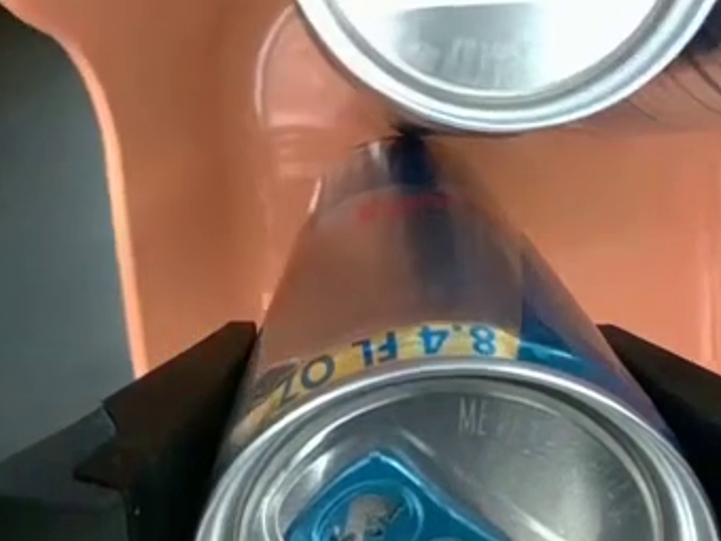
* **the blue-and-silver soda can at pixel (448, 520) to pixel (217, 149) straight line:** 148 millimeters.
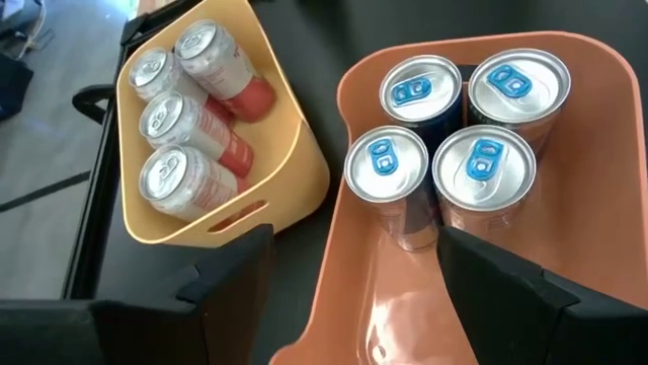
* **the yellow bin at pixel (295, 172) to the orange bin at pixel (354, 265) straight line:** 96 millimeters.
